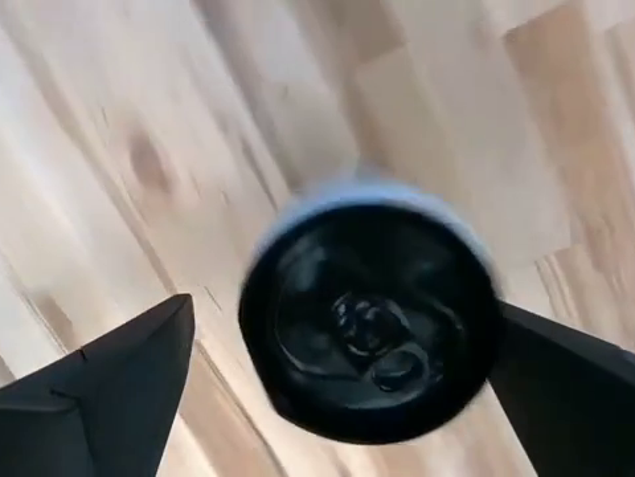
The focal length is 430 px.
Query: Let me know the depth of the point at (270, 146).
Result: The depth is 23 cm.
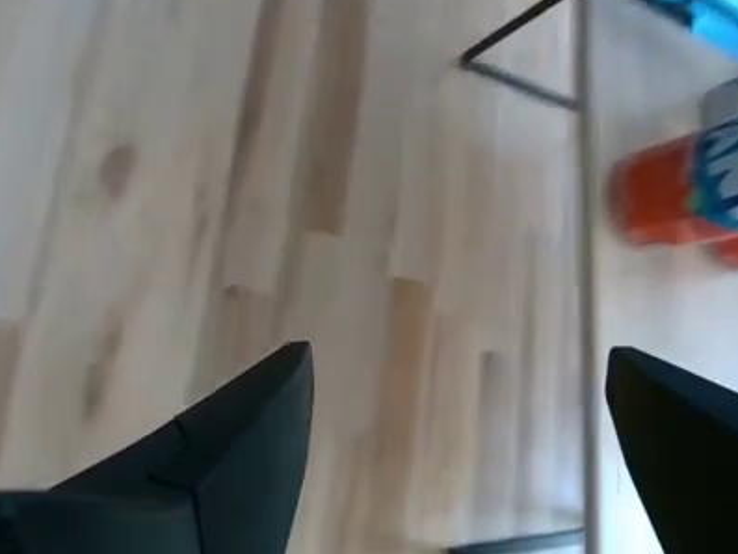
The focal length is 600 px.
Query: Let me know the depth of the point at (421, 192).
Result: The depth is 48 cm.
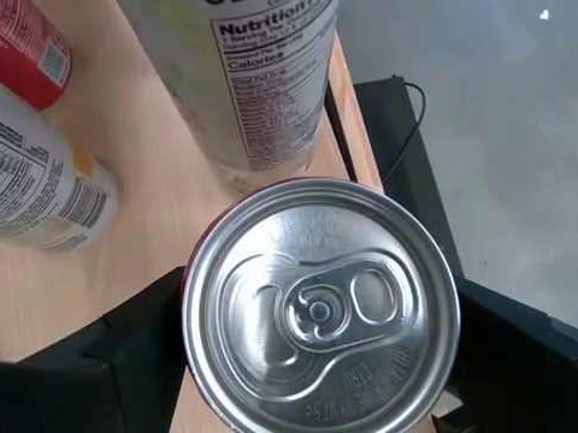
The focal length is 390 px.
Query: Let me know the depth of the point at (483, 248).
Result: The depth is 123 cm.
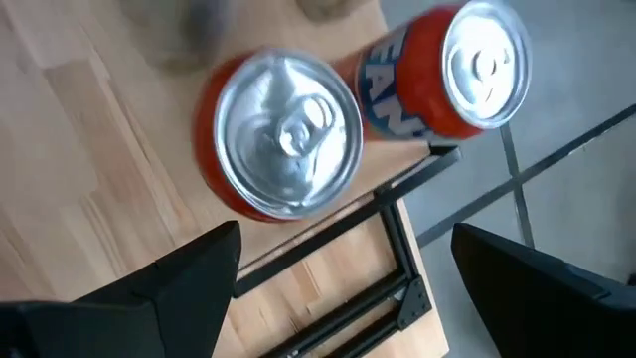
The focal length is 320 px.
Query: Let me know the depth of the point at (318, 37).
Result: The depth is 24 cm.
